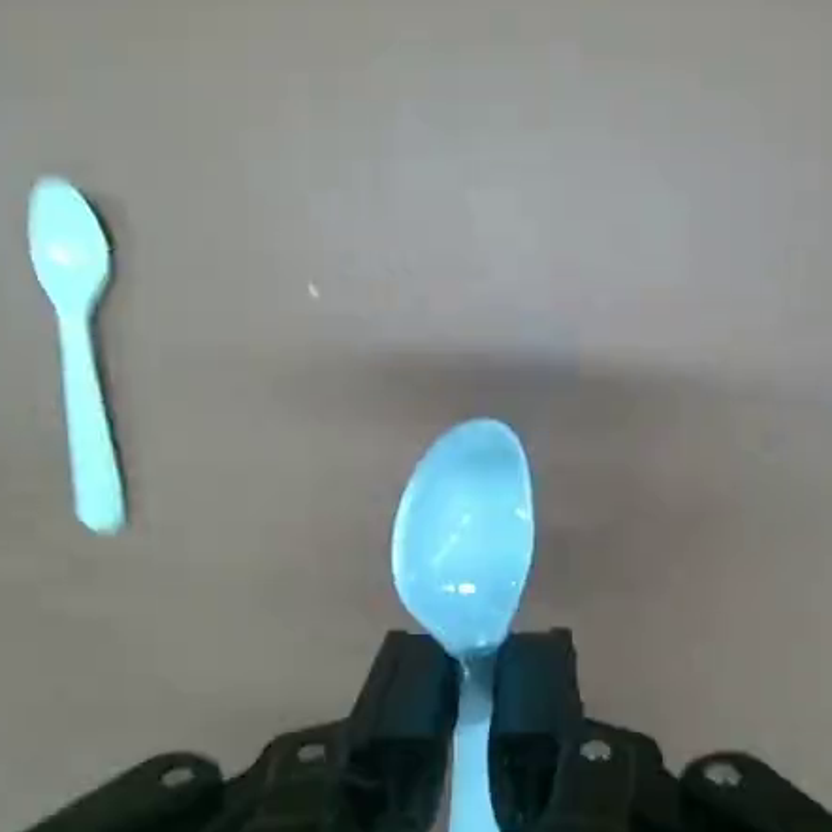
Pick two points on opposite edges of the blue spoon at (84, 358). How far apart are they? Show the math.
Physical span ≈ 16.3 cm
Edges: (59, 180), (109, 534)
Span in the image = √((109 − 59)² + (534 − 180)²) = 358 px
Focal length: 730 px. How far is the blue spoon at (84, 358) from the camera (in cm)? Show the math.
Depth = focal length × physical span / span in the image = 730 × 16.3 / 358 = 33.2 cm
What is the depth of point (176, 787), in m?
0.09
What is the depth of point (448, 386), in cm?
33.8
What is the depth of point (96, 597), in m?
0.36
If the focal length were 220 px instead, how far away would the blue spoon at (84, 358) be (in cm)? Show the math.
Depth = focal length × physical span / span in the image = 220 × 16.3 / 358 = 10.0 cm
